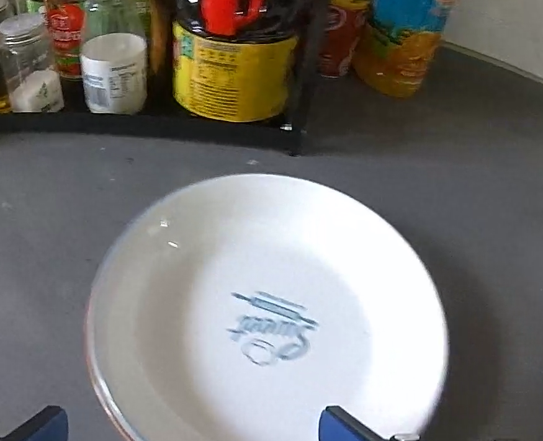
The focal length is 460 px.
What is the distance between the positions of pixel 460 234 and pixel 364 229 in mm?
123

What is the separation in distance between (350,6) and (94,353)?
396 millimetres

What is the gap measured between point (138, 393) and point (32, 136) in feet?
0.86

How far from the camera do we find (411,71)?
0.46 m

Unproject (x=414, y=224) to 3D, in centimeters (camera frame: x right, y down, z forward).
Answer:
(11.9, 0.0, 37.1)

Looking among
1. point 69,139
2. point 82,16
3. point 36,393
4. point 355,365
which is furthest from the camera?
point 69,139

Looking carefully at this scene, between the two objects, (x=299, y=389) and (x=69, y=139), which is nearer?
(x=299, y=389)

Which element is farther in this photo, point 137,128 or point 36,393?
point 137,128

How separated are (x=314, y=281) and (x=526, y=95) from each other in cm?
46.2

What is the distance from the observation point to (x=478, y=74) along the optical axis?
535mm

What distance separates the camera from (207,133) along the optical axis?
379 mm

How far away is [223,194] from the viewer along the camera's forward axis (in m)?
0.30

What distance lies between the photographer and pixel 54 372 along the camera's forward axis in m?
0.24

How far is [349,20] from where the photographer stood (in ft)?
1.44

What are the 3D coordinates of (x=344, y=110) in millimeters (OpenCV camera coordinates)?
(76, -113, 456)

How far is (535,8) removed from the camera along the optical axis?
1.527 ft

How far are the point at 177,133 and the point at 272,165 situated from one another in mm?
84

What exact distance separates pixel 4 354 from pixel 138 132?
215 mm

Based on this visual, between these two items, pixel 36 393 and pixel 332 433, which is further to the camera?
pixel 36 393

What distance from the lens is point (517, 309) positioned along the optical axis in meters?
0.34

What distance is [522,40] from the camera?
0.51 m

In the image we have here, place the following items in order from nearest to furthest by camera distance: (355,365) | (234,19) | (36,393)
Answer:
(36,393) < (355,365) < (234,19)

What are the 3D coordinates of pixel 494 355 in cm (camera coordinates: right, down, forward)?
(17.0, 9.2, 30.5)
